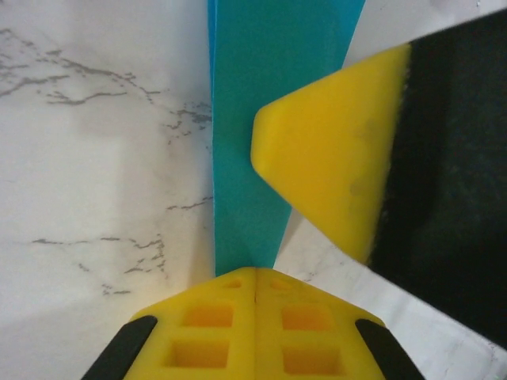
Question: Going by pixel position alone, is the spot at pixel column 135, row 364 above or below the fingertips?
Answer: below

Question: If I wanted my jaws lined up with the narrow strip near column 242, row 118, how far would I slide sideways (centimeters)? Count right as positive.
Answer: -0.4

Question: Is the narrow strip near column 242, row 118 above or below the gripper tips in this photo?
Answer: above

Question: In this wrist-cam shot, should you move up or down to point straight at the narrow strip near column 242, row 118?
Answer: up

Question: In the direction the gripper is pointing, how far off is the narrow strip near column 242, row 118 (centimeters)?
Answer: 1.2

